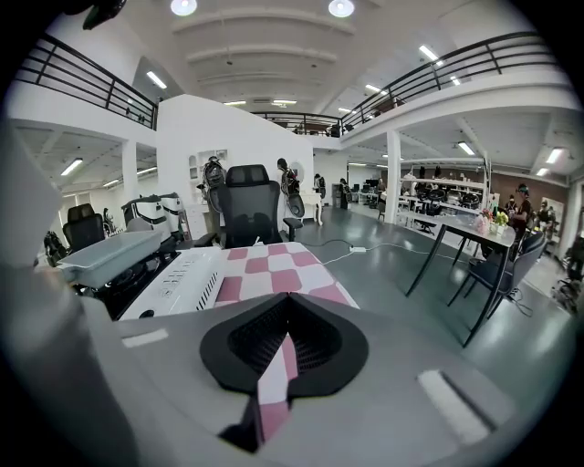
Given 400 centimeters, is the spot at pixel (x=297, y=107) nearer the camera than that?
No
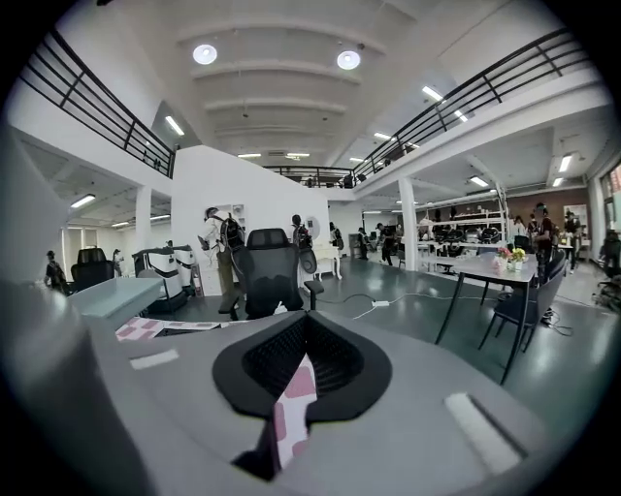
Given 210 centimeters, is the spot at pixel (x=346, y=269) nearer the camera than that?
No
